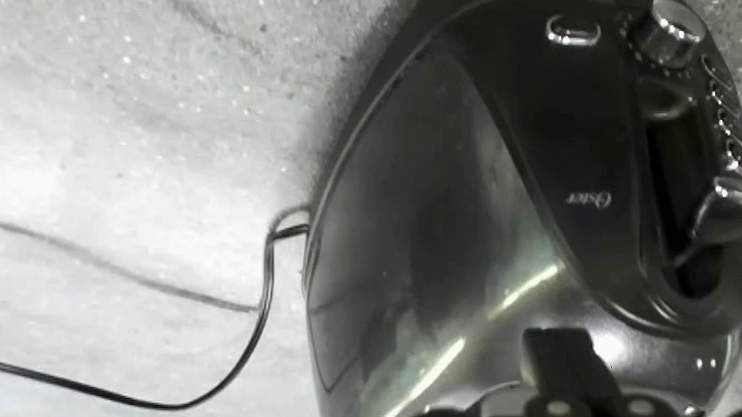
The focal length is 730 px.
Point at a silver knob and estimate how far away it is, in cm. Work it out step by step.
Pixel: (668, 33)
Opposite edges: (645, 16), (695, 53)
Size in pixels = sqrt((695 - 645)^2 + (53 - 16)^2) = 62 px
Actual size ≈ 2.3 cm
Distance from the camera = focal length * actual size / size in pixels = 730 * 2.3 / 62 = 27.1 cm
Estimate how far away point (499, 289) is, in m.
0.272
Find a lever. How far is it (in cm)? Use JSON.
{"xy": [730, 212], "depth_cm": 25.1}
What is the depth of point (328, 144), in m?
0.398
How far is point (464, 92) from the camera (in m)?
0.277
